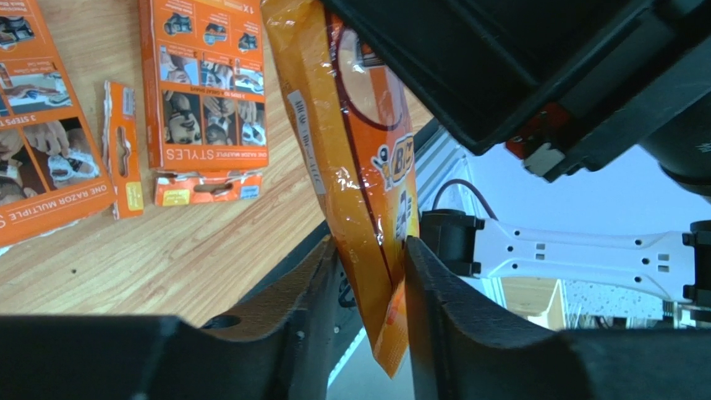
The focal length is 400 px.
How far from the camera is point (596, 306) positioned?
2308 millimetres

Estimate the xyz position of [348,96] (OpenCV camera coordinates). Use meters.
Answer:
(-0.002, -0.028, 0.109)

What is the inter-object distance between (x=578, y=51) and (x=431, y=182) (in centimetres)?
58.5

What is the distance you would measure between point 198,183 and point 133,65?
0.327 feet

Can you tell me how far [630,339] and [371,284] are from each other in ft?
0.34

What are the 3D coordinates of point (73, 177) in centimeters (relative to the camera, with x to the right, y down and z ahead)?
(-17.7, -1.4, 25.8)

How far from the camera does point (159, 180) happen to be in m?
0.31

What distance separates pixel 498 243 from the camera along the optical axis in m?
0.41

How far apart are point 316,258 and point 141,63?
0.904 ft

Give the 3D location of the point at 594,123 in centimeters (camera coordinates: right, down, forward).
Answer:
(5.7, -1.8, 9.2)

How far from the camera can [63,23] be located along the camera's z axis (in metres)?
0.27

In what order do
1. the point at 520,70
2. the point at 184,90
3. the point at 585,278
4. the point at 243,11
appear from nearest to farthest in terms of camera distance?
the point at 520,70 → the point at 184,90 → the point at 243,11 → the point at 585,278

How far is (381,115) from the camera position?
11.6 centimetres

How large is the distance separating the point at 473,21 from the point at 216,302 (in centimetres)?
34.0

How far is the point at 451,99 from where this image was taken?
0.339 feet

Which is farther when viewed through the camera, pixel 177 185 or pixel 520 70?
pixel 177 185

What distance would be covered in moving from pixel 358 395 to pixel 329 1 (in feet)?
1.68

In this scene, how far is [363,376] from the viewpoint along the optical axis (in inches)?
20.50

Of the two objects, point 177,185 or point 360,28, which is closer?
point 360,28

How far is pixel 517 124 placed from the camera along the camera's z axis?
9.7 centimetres

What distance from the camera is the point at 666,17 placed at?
7.6 centimetres

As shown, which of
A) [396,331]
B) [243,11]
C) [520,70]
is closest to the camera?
[520,70]

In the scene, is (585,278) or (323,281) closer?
(323,281)
